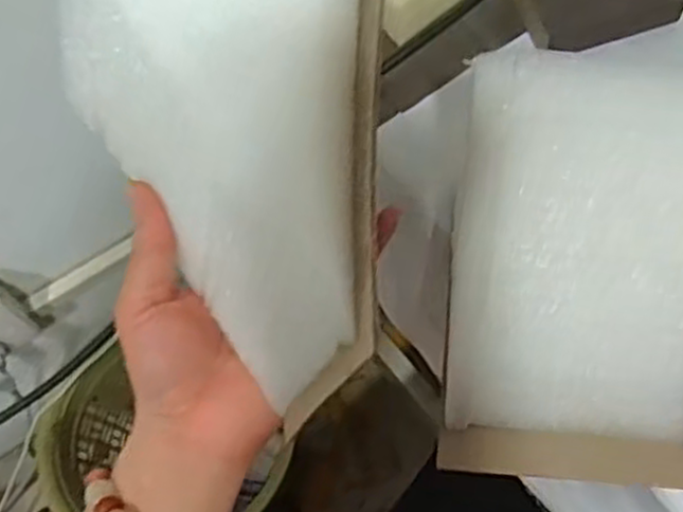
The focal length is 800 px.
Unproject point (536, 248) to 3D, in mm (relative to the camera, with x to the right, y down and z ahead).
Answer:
(94, -4, 377)

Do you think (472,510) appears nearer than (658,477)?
No

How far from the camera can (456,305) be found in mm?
390

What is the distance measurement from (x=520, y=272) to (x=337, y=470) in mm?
775

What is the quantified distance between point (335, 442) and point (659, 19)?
0.766m

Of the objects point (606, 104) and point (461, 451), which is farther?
point (461, 451)

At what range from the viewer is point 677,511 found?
388 millimetres

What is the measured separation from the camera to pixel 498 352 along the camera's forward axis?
1.279 feet

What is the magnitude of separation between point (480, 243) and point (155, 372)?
16.0 centimetres

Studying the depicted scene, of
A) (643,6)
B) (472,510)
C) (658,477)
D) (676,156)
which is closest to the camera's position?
(676,156)

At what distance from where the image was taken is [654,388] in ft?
1.254

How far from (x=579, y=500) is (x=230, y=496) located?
20.1 centimetres

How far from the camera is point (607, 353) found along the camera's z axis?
38.2 centimetres

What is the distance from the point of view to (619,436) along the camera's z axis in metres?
0.389

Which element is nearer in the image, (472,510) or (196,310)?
(196,310)

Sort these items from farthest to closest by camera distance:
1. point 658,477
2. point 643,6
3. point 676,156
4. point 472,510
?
point 472,510
point 643,6
point 658,477
point 676,156

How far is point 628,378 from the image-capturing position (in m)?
0.383

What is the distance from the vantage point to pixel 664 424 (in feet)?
1.264

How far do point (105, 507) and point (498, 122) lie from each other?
246 millimetres

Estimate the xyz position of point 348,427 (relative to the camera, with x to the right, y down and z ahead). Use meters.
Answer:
(0.012, 0.235, 1.108)

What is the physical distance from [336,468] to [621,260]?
79.4 cm

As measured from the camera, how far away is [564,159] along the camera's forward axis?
36.3cm

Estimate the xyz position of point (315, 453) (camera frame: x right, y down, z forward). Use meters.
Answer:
(-0.033, 0.264, 1.091)
